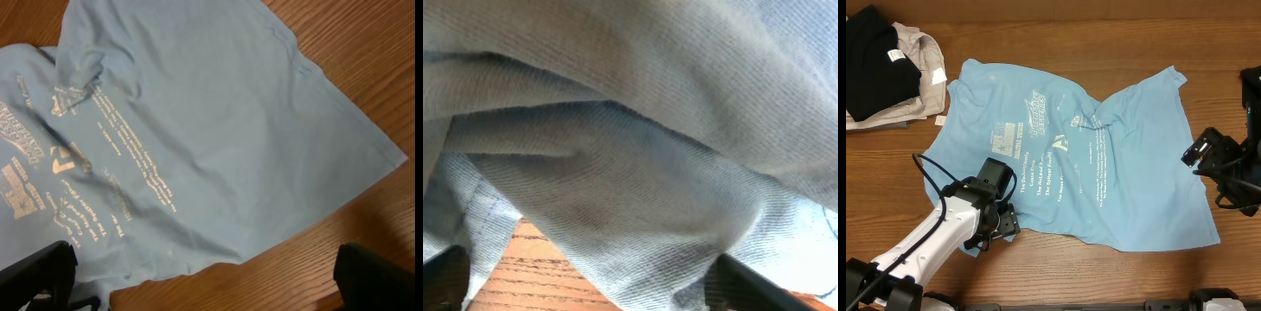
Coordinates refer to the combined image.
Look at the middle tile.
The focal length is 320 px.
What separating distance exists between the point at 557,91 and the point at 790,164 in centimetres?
4.9

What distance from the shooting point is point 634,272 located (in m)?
0.09

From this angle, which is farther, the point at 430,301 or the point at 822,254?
the point at 822,254

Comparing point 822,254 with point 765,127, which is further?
point 822,254

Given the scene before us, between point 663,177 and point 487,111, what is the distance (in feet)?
0.15

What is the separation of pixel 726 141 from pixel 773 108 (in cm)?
1.0

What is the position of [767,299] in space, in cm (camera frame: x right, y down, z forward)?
(2.8, 3.0, 7.0)

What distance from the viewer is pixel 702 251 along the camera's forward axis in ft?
0.31

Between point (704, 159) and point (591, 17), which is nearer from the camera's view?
point (591, 17)

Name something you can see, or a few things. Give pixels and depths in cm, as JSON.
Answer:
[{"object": "blue cloth", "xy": [608, 170], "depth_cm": 8.0}]

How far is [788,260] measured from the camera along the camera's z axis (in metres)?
0.11

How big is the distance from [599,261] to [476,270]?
0.136 ft

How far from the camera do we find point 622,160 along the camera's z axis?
8.0cm

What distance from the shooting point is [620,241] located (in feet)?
0.29

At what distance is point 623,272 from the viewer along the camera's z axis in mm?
93

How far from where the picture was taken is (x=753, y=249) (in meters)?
0.10

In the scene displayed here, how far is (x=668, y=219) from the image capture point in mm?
87

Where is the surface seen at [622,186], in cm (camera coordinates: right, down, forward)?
(-0.2, 0.8, 8.2)
